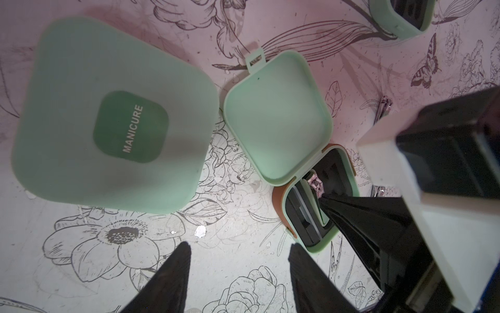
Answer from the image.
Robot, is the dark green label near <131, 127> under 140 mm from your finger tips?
Yep.
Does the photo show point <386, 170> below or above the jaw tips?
Above.
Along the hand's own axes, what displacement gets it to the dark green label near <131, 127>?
Left 74 mm, up 50 mm, forward 50 mm.
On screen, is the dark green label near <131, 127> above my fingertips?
Yep.
